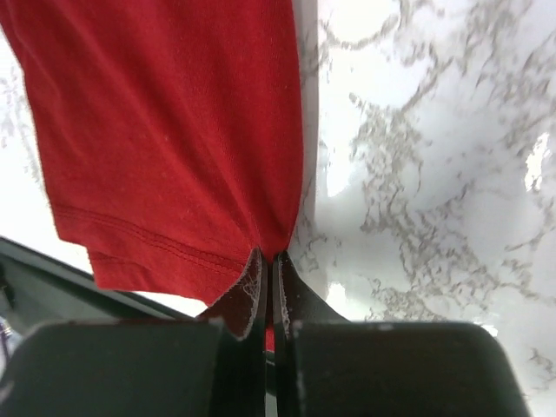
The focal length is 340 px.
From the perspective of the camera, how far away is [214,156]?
137 millimetres

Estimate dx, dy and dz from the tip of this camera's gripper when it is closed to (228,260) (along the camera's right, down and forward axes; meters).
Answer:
(-0.021, 0.003, 0.009)

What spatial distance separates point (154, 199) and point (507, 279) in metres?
0.151

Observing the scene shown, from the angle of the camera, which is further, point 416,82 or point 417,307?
point 417,307

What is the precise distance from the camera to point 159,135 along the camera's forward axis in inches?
5.79

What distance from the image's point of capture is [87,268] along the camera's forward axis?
262mm

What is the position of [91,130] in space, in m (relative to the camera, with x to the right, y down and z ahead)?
(-0.096, -0.041, 0.176)

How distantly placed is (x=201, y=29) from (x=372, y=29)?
0.201 ft

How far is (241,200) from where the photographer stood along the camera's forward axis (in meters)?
0.135

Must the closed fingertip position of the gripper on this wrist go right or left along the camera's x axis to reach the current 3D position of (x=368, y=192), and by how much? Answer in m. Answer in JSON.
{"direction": "right", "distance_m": 0.035}

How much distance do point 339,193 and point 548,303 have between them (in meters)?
0.074

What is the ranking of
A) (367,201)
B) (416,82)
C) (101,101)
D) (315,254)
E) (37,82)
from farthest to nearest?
(37,82)
(101,101)
(315,254)
(367,201)
(416,82)

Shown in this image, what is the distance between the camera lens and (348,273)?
0.138m

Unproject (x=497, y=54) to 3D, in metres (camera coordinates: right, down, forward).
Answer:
(0.058, -0.041, 0.088)

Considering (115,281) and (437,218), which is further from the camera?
(115,281)

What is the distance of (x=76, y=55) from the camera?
164mm

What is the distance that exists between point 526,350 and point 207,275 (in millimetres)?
131

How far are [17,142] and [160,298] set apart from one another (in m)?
0.156

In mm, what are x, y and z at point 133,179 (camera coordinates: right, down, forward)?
(-73, -15, 173)

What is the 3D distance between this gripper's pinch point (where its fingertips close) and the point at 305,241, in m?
0.017

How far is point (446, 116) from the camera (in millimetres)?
99

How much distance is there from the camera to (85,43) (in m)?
0.156

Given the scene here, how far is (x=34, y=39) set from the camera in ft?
0.565

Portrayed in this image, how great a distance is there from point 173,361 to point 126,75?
146mm

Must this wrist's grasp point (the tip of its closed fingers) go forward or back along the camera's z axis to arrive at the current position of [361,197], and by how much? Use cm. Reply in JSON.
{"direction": "back", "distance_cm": 2.7}

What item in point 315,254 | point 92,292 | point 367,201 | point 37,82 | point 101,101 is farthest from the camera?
point 92,292

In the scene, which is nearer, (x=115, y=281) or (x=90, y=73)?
(x=90, y=73)
